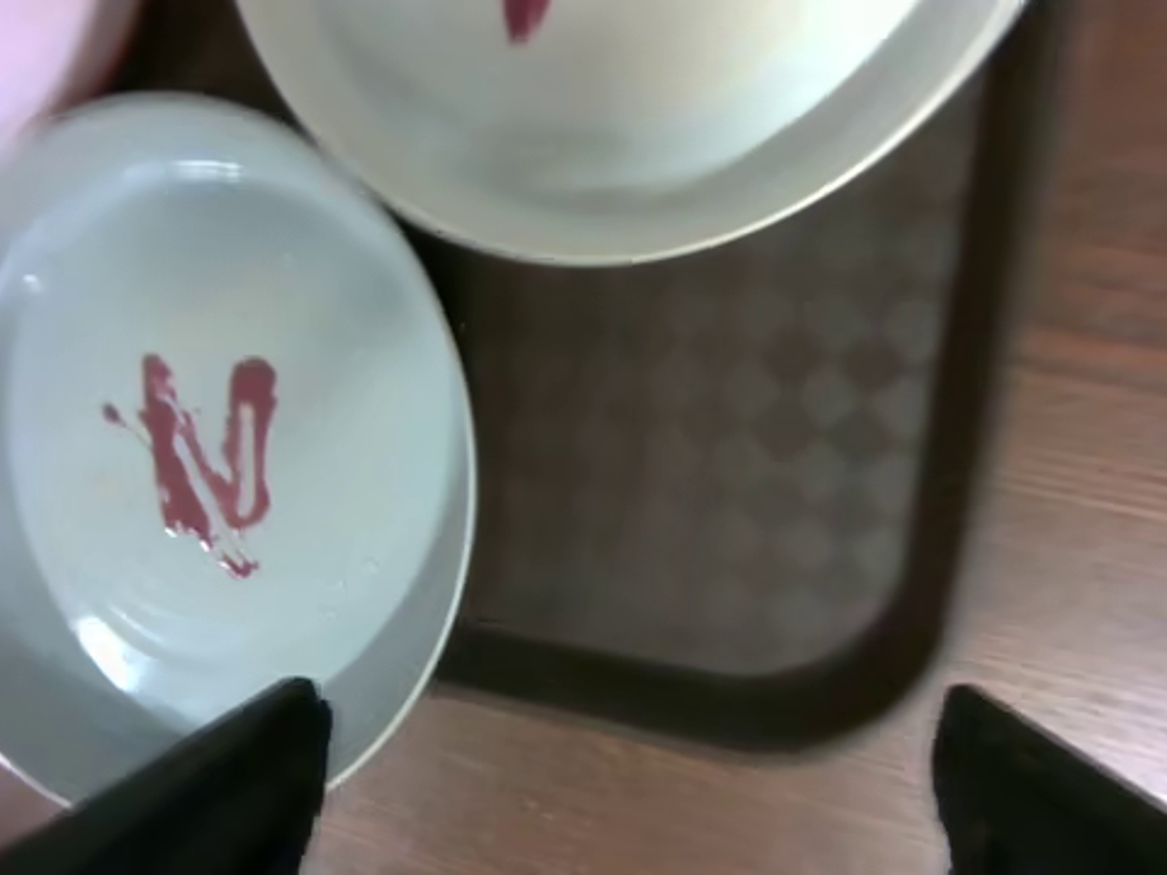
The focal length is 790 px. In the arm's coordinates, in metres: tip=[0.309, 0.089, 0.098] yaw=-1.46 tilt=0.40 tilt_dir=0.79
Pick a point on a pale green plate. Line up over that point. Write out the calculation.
Pale green plate: pixel (611, 122)
Going straight down, the gripper lands at: (733, 528)
Offset right in the image ≈ -0.030 m
Offset up in the image ≈ 0.097 m
Image right, in the arm's axes = (cos(yaw), sin(yaw)) = (cos(-1.46), sin(-1.46)) = (0.111, -0.994)
Image up, in the arm's axes = (-sin(yaw), cos(yaw)) = (0.994, 0.111)
Move = offset right × image right + offset up × image up = -0.030 × (0.111, -0.994) + 0.097 × (0.994, 0.111) = (0.093, 0.041) m
Goal = tip + move = (0.309, 0.089) + (0.093, 0.041) = (0.402, 0.130) m
Length of the move = √(0.093² + 0.041²) = 0.102 m
Lined up before moving (within 0.02 m)? 0.102 ≥ 0.02, so no
